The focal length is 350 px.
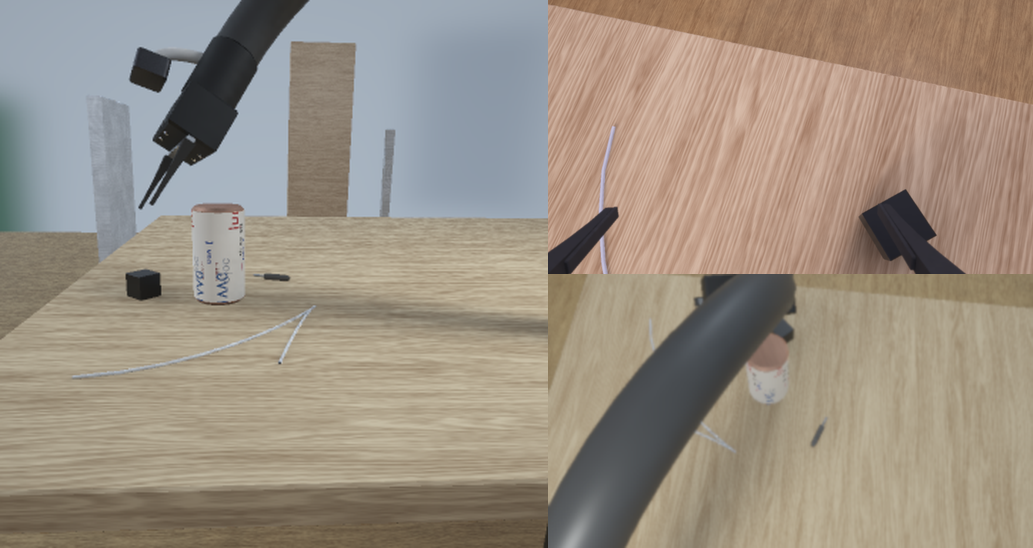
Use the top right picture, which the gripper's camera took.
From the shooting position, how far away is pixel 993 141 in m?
0.256

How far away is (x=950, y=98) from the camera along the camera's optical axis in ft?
0.883

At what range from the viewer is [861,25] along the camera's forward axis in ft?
3.546

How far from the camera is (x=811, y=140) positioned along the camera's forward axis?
272 millimetres

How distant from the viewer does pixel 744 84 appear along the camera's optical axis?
293 mm

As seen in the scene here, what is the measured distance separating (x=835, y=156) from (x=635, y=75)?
0.194 meters

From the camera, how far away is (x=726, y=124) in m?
0.284

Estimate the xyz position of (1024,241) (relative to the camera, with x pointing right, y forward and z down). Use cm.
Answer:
(15.3, 23.6, 6.8)

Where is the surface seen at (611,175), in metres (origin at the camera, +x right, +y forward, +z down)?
(-0.149, 0.282, 0.033)

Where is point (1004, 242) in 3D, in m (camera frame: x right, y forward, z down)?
(0.141, 0.237, 0.069)

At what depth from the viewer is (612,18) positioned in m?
0.331

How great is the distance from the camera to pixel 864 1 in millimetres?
1105

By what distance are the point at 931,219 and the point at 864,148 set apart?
6.7 centimetres

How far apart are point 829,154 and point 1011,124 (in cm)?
13.1

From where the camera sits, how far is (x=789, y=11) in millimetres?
1127

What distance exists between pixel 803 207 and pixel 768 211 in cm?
2.7
